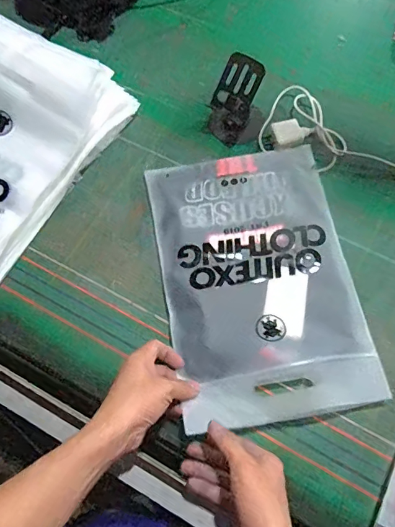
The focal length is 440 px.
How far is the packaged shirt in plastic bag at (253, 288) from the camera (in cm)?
57.8
